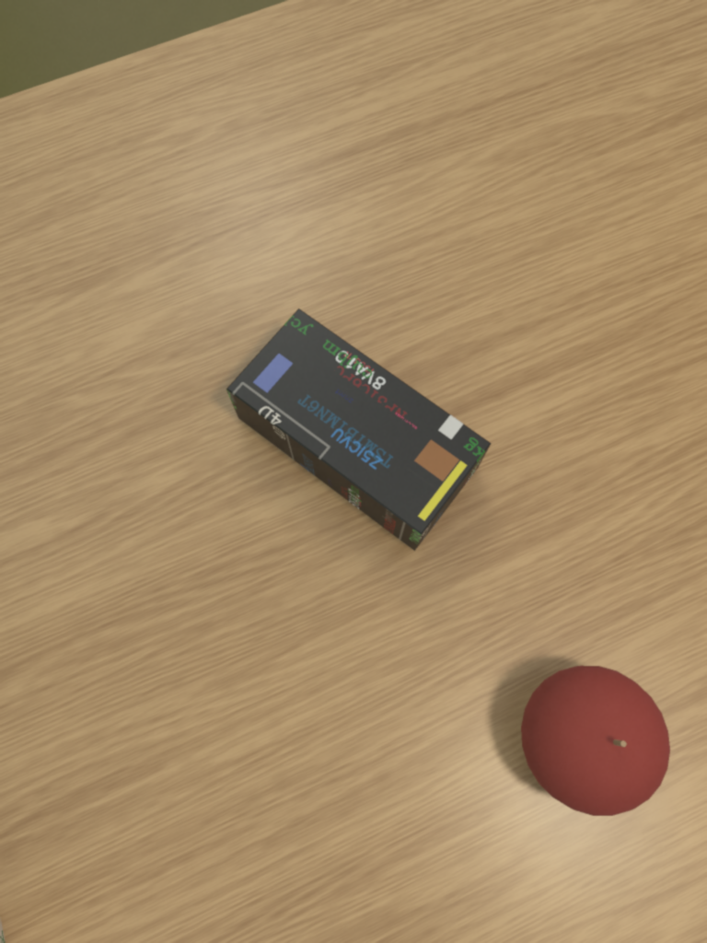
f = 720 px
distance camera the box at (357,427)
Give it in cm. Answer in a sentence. In camera coordinates, the box at (357,427) has a depth of 39.6 cm.
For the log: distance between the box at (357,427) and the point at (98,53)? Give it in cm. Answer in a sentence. The point at (98,53) lies at a distance from the box at (357,427) of about 164.1 cm.
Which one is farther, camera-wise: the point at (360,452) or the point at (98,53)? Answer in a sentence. When the point at (360,452) and the point at (98,53) are compared by camera distance, the farther is the point at (98,53).
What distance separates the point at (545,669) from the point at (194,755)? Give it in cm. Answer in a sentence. Measured in 3D, the distance from the point at (545,669) to the point at (194,755) is 20.0 cm.
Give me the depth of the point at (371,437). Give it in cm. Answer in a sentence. From the viewpoint of this photo, the point at (371,437) is 39.4 cm away.
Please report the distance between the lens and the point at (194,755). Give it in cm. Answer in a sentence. In camera coordinates, the point at (194,755) has a depth of 39.0 cm.
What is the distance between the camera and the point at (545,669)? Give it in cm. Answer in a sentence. The distance from the camera to the point at (545,669) is 40.3 cm.
